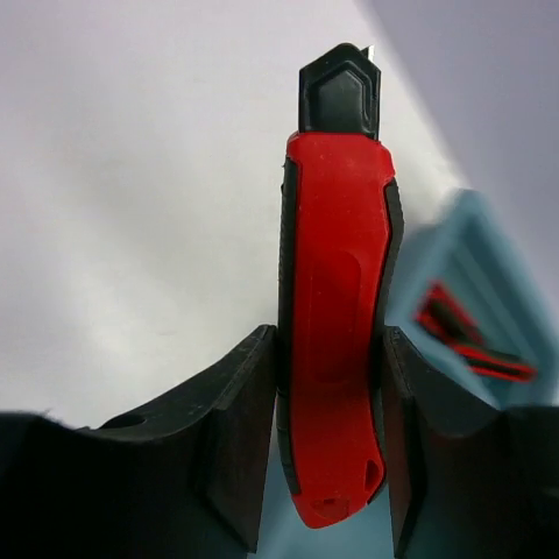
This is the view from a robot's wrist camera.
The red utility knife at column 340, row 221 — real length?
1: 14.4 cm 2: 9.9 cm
1
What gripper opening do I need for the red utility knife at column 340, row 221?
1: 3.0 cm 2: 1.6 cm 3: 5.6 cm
1
